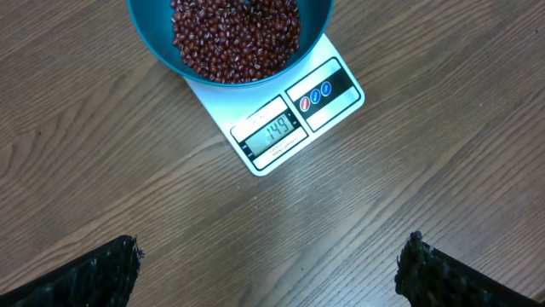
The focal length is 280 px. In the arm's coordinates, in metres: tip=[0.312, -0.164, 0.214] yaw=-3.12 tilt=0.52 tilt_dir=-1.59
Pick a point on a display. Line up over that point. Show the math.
Display: pixel (273, 132)
Where the gripper would land: (268, 196)
Offset right in the image: about 0.005 m
Offset up in the image: about 0.070 m
Image right, in the arm's axes = (cos(yaw), sin(yaw)) = (cos(-3.12), sin(-3.12)) = (-1.000, -0.022)
Image up, in the arm's axes = (-sin(yaw), cos(yaw)) = (0.022, -1.000)
Move = offset right * image right + offset up * image up = 0.005 * (-1.000, -0.022) + 0.070 * (0.022, -1.000) = (-0.003, -0.070) m
Goal = tip + move = (0.312, -0.164) + (-0.003, -0.070) = (0.309, -0.234) m
Length of the move = sqrt((-0.003)^2 + (-0.070)^2) = 0.070 m
Lined up already (within 0.02 m)? 0.070 >= 0.02, so no
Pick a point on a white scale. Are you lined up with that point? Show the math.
White scale: pixel (271, 116)
Where the gripper would land: (268, 196)
Offset right in the image: about 0.001 m
Offset up in the image: about 0.088 m
Image right, in the arm's axes = (cos(yaw), sin(yaw)) = (cos(-3.12), sin(-3.12)) = (-1.000, -0.022)
Image up, in the arm's axes = (-sin(yaw), cos(yaw)) = (0.022, -1.000)
Move = offset right * image right + offset up * image up = 0.001 * (-1.000, -0.022) + 0.088 * (0.022, -1.000) = (0.001, -0.088) m
Goal = tip + move = (0.312, -0.164) + (0.001, -0.088) = (0.313, -0.252) m
Length of the move = sqrt(0.001^2 + (-0.088)^2) = 0.088 m
Lined up (within 0.02 m)? 0.088 >= 0.02, so no
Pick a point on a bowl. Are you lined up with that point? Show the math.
Bowl: pixel (152, 12)
Where the gripper would land: (268, 196)
Offset right in the image: about -0.107 m
Offset up in the image: about 0.169 m
Image right, in the arm's axes = (cos(yaw), sin(yaw)) = (cos(-3.12), sin(-3.12)) = (-1.000, -0.022)
Image up, in the arm's axes = (-sin(yaw), cos(yaw)) = (0.022, -1.000)
Move = offset right * image right + offset up * image up = -0.107 * (-1.000, -0.022) + 0.169 * (0.022, -1.000) = (0.111, -0.167) m
Goal = tip + move = (0.312, -0.164) + (0.111, -0.167) = (0.423, -0.331) m
Length of the move = sqrt(0.111^2 + (-0.167)^2) = 0.201 m
Lined up (within 0.02 m)? 0.201 >= 0.02, so no
